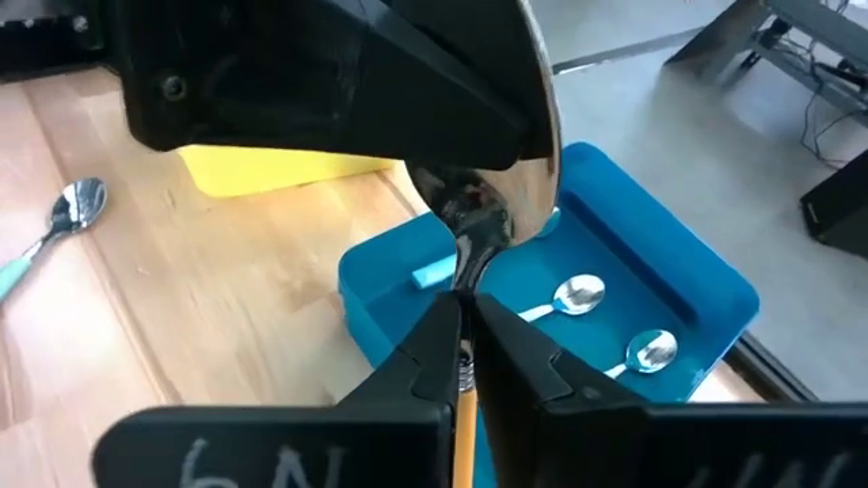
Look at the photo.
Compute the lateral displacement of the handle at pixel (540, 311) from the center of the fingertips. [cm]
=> right: 7.1
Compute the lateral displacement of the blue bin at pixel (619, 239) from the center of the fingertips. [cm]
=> right: 15.4
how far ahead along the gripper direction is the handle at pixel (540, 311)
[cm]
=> 20.0
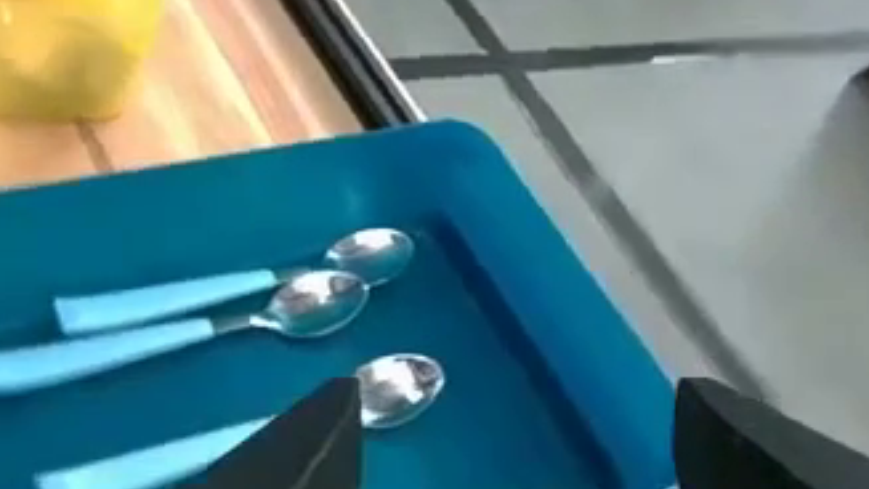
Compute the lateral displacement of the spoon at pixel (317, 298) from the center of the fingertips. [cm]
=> left: 7.0
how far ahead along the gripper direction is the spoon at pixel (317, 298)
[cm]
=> 24.1
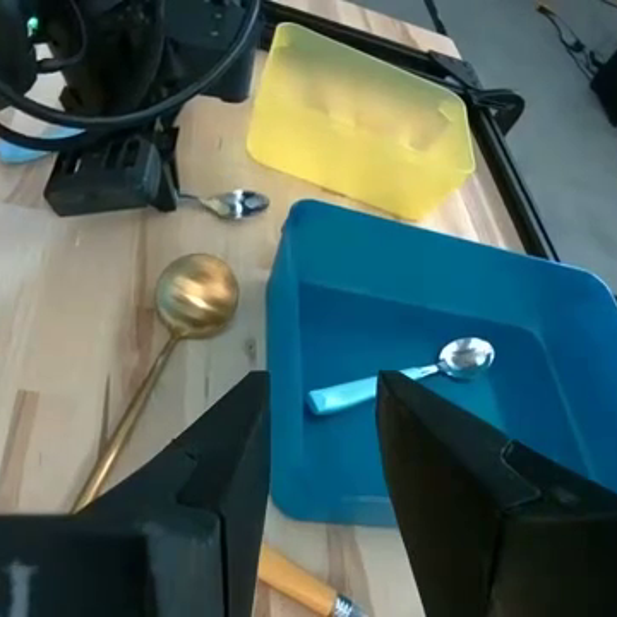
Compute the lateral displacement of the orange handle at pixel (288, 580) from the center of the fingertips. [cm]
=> left: 0.8
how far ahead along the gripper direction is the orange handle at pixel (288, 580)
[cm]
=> 10.8
